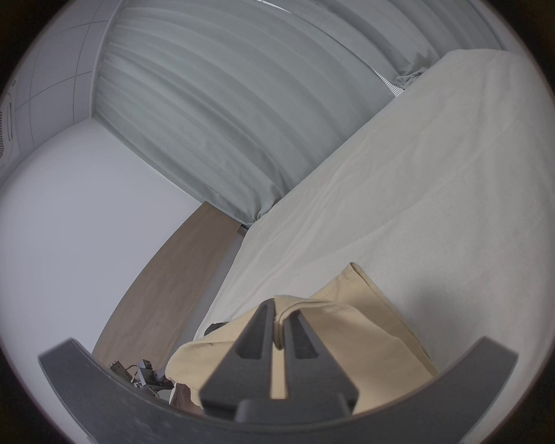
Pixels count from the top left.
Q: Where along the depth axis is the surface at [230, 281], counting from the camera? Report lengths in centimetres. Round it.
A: About 78 cm.
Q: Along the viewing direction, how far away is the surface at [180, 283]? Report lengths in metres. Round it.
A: Roughly 0.81 m from the viewpoint.
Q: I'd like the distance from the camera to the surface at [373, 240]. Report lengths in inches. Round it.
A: Its depth is about 9 in.
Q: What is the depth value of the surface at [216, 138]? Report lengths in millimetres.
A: 901 mm from the camera.
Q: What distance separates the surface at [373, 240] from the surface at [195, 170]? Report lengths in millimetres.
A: Around 1281 mm, point to point.
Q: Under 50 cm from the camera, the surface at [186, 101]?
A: no
